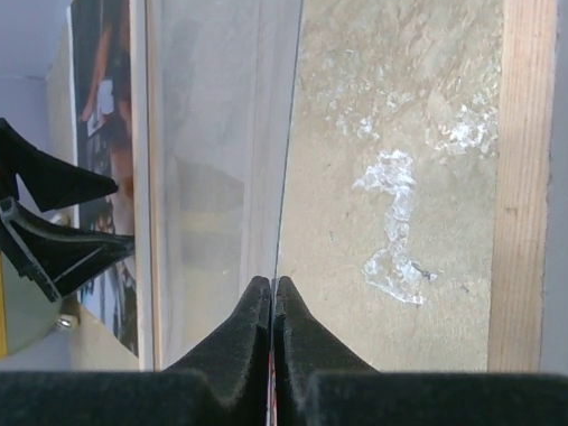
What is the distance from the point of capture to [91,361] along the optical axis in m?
0.65

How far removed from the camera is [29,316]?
66.1 cm

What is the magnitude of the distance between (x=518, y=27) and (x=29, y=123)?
932 millimetres

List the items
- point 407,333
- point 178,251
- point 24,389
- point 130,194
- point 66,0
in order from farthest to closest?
point 66,0 → point 130,194 → point 178,251 → point 407,333 → point 24,389

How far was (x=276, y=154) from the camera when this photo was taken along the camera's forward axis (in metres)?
0.26

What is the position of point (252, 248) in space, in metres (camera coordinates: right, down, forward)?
(-0.018, 0.021, 0.284)

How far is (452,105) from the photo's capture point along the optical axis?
0.17 metres

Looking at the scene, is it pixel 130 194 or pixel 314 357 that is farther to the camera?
pixel 130 194

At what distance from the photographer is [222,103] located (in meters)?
0.30

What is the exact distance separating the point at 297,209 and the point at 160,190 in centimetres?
17.9

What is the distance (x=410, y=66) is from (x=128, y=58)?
33.6cm

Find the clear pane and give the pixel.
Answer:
(219, 128)

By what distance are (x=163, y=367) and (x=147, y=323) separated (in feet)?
0.13

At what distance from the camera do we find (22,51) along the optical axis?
0.82 metres

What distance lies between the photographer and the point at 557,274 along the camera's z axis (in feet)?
0.41

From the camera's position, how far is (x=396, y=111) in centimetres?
18.8

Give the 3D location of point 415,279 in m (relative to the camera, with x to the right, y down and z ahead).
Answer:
(0.049, 0.025, 0.182)

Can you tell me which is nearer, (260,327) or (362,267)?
(260,327)
